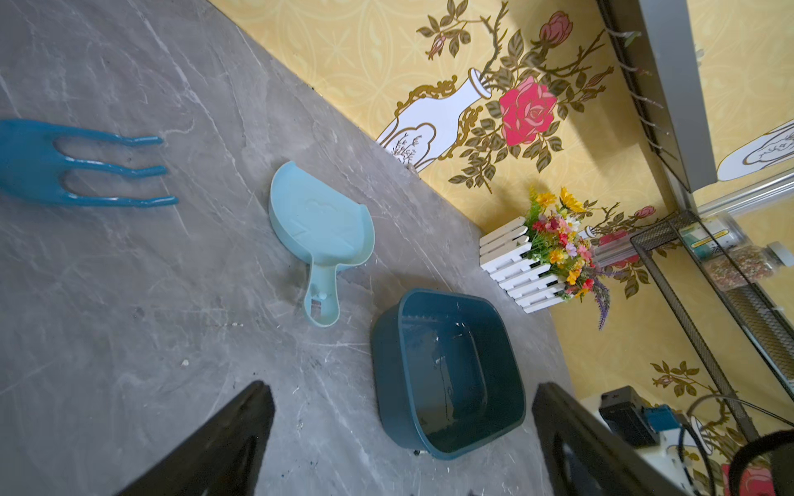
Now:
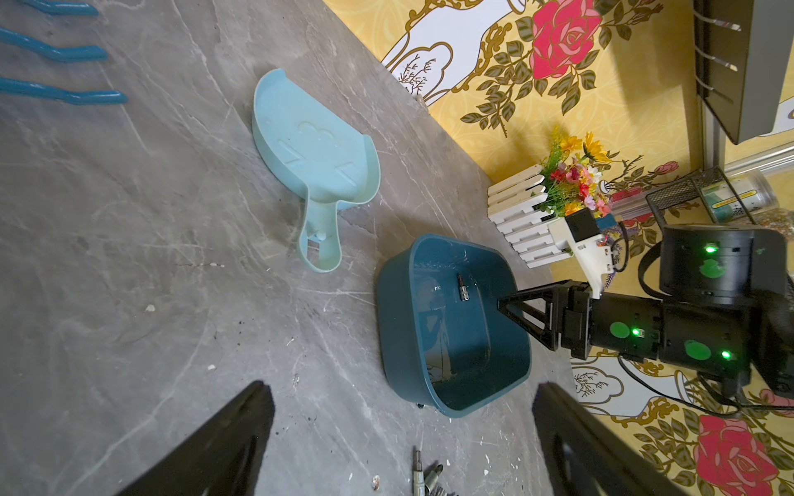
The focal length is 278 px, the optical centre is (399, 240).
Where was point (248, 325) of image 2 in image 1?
[261, 376]
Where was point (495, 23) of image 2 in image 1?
[468, 107]
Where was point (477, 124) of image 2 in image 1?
[463, 184]
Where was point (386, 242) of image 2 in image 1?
[381, 297]
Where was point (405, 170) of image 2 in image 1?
[398, 230]
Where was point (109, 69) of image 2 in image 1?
[167, 178]
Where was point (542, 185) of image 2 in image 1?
[526, 235]
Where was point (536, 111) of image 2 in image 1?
[514, 170]
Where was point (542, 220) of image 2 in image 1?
[531, 266]
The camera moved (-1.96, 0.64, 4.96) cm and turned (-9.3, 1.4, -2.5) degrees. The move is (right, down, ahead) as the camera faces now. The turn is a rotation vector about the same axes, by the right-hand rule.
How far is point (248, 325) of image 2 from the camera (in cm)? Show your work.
In image 1: (261, 376)
Lens distortion: small, but non-square pixels can throw off triangulation
Depth ≈ 20.6 cm
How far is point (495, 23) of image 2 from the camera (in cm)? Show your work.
In image 1: (468, 107)
Lens distortion: small, but non-square pixels can throw off triangulation
Depth ≈ 44.3 cm
